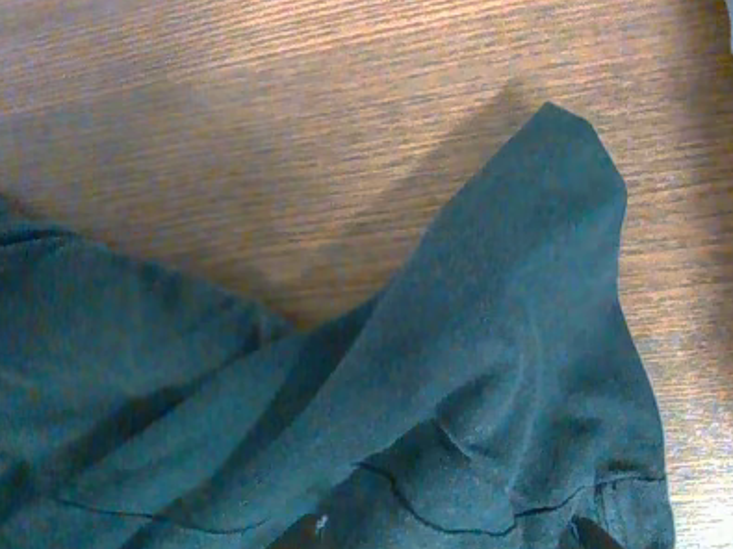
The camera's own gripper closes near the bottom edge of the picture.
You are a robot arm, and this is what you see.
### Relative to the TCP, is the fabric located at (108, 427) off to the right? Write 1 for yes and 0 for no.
0

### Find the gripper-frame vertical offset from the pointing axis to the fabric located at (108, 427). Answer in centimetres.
Down 5.3 centimetres.

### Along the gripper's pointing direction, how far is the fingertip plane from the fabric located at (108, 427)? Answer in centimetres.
About 11.1 centimetres.

